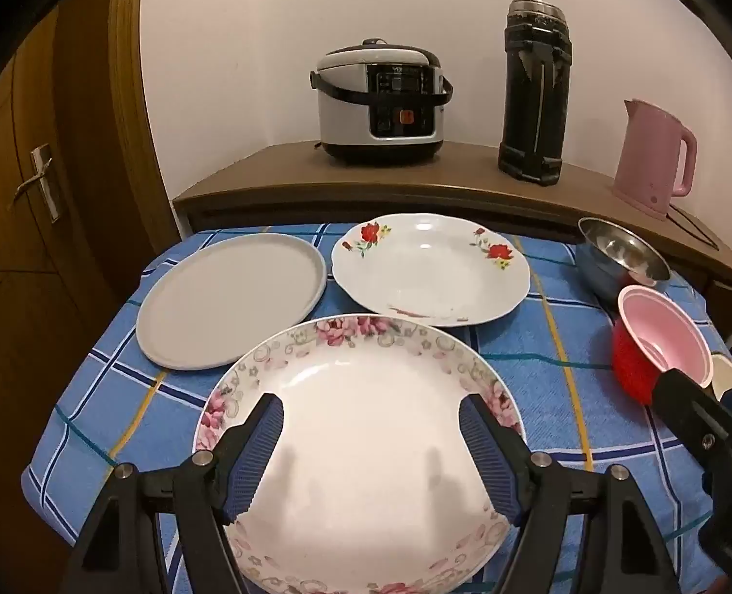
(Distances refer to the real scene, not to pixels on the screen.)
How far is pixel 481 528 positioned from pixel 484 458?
0.193 feet

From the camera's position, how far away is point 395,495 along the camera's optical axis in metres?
0.13

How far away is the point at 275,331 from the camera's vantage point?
22.6 centimetres

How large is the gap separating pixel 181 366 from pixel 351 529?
0.17 metres

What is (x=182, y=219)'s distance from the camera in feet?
1.48

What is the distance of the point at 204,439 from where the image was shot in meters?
0.13

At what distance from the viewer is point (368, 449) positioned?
0.494ft

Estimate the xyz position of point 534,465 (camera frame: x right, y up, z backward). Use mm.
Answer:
(48, -46, -64)

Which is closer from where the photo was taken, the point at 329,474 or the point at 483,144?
the point at 329,474

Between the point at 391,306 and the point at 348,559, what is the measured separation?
0.18 metres

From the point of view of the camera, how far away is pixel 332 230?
0.36m

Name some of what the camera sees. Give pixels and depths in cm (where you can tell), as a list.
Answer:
- wooden door (42,179)
- plain grey plate (231,295): 27.0 cm
- pink-flowered plate (362,373): 19.0 cm

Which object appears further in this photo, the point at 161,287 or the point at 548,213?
the point at 548,213

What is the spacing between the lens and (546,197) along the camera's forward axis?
0.35 metres

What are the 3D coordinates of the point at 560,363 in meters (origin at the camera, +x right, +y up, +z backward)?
(0.151, -0.049, -0.192)

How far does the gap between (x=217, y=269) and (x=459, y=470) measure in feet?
1.00

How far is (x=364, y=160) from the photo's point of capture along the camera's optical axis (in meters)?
0.44

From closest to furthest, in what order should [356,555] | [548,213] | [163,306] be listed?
[356,555] < [163,306] < [548,213]
